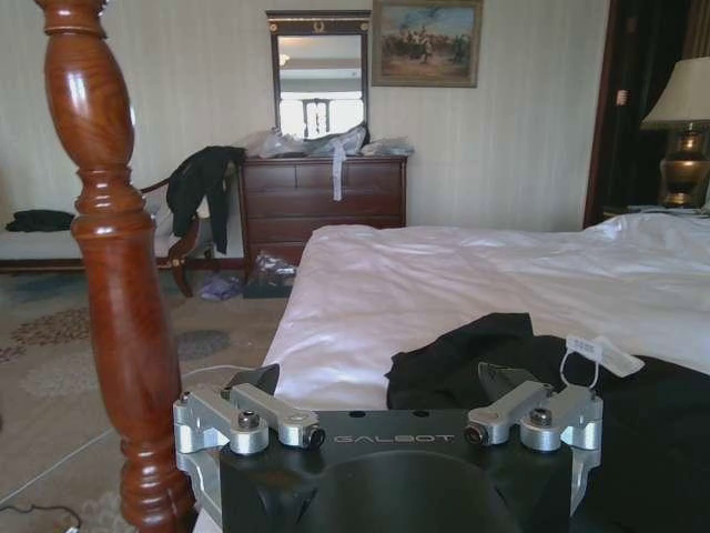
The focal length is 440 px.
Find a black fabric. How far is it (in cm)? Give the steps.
Pixel: (198, 178)
Edges: (167, 187), (227, 199)
Span in the image = √((227 - 167)² + (199 - 187)²) = 61 px
Physical span ≈ 39.9 cm
Depth = focal length · physical span / span in the image = 440 · 39.9 / 61 = 287.8 cm
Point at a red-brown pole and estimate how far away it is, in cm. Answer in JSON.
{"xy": [87, 94], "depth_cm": 45.2}
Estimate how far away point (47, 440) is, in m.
1.446
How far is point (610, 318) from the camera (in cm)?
75.0
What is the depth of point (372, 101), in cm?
335.4
